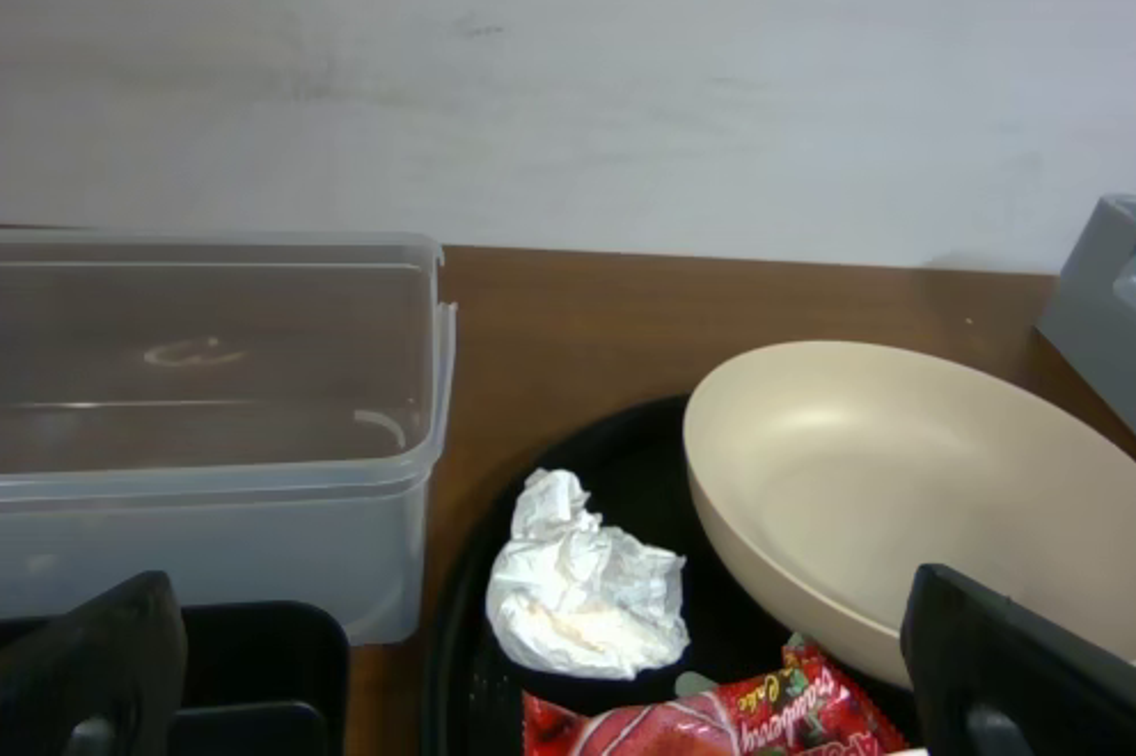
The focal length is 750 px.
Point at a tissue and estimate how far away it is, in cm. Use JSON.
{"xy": [585, 619], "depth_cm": 28.4}
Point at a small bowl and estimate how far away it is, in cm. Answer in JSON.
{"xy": [880, 461], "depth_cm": 39.3}
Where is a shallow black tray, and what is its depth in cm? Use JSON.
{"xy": [621, 454], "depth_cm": 38.9}
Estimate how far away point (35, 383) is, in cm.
38.4
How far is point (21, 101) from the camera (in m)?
0.563
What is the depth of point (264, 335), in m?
0.388
